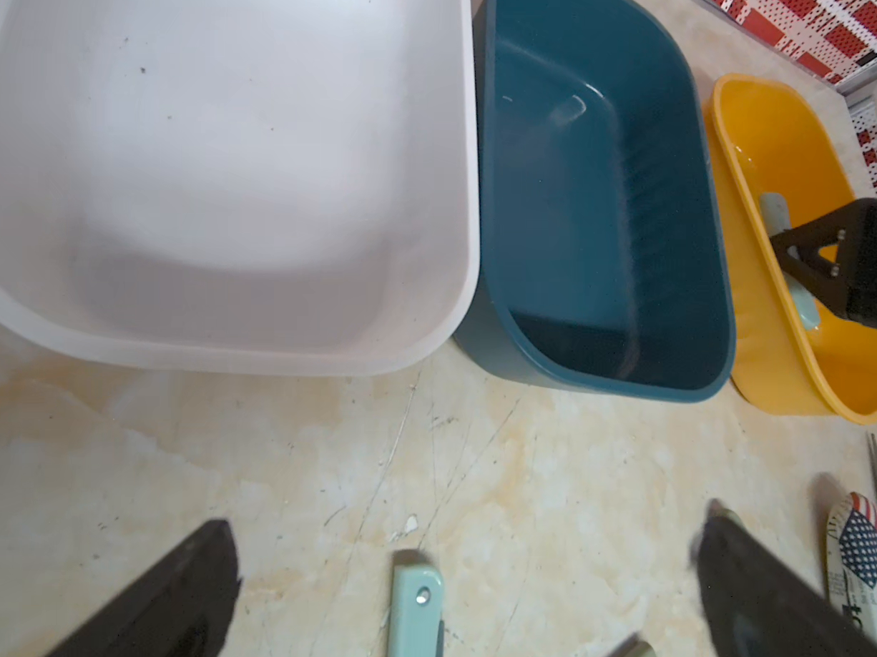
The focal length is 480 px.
Prompt: Give the straight-line distance between the teal knife and the tool tip. Answer in a sentence.
Response: It measures 13.7 cm.

